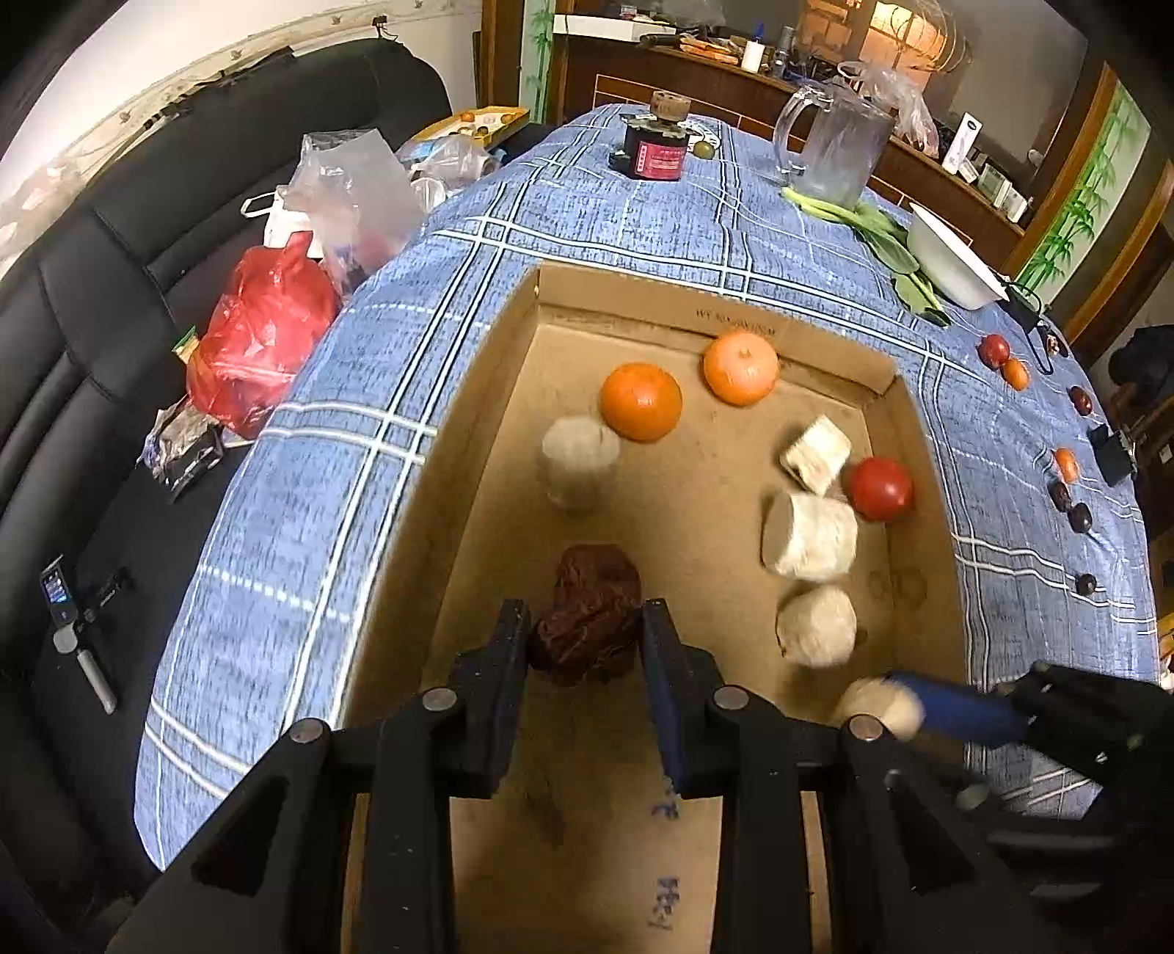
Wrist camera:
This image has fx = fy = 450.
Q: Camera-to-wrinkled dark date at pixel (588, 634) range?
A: Approx. 11.0 centimeters
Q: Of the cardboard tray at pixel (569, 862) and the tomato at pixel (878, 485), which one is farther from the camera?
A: The tomato
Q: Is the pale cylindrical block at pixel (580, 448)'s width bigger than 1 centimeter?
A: Yes
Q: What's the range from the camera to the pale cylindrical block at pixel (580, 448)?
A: Approx. 14.8 centimeters
